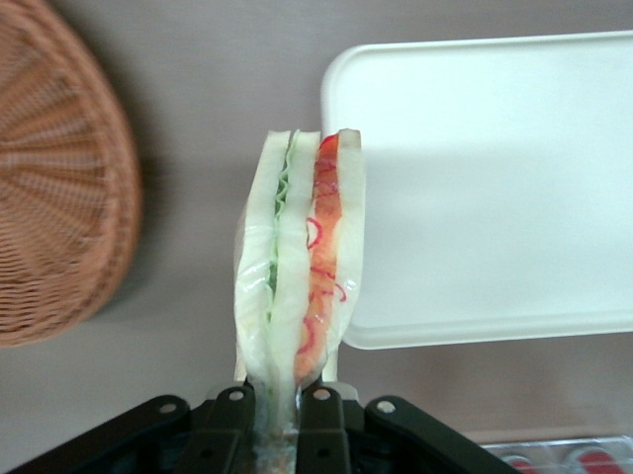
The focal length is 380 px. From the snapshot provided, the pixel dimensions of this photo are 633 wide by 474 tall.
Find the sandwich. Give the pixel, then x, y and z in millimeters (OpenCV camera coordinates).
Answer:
(302, 268), at (-7, 10, 147)

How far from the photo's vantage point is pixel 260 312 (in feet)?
0.459

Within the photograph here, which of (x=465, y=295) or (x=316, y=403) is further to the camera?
(x=465, y=295)

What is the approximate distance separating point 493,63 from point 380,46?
89 millimetres

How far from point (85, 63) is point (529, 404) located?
0.507 metres

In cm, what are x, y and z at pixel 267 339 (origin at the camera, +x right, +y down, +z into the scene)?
(-1.8, 3.5, 13.7)

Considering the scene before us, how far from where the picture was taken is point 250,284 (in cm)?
14.4

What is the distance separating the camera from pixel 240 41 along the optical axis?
0.925 ft

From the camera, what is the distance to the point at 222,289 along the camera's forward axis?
0.356 meters

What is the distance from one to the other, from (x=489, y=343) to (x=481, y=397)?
0.071 meters

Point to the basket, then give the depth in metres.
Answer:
[55, 189], 0.304 metres

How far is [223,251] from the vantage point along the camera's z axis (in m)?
0.341

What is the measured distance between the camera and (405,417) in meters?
0.104

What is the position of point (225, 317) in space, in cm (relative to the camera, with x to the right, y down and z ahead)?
(-9.0, 7.2, 36.7)

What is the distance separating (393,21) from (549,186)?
0.622 ft

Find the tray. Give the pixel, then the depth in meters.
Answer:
(495, 189), 0.328 meters

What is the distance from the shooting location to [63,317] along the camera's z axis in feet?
0.976

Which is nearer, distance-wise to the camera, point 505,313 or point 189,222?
point 189,222

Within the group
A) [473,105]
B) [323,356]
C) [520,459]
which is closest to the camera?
[323,356]

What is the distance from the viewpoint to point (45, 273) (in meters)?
0.330
